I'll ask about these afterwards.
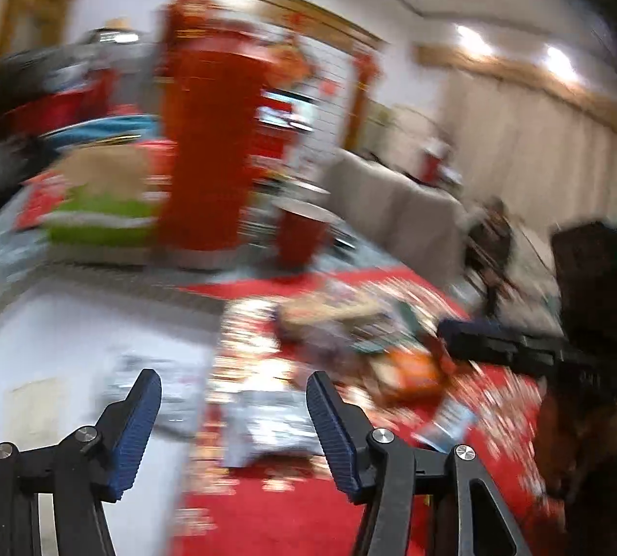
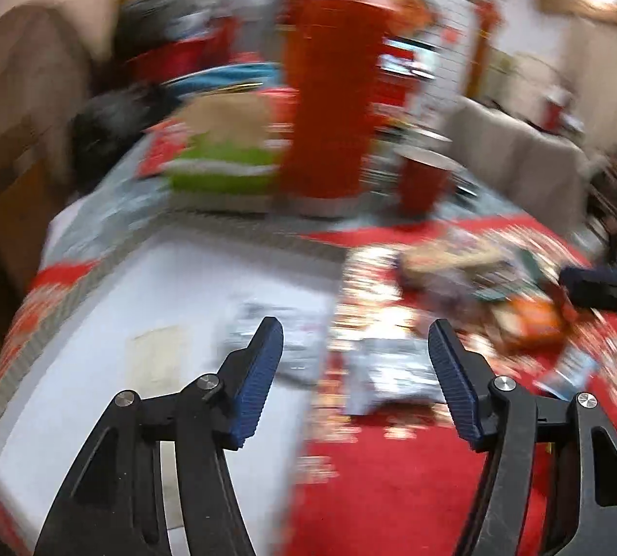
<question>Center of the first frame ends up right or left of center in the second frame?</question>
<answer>right</answer>
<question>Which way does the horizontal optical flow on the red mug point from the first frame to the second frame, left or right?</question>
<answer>right</answer>
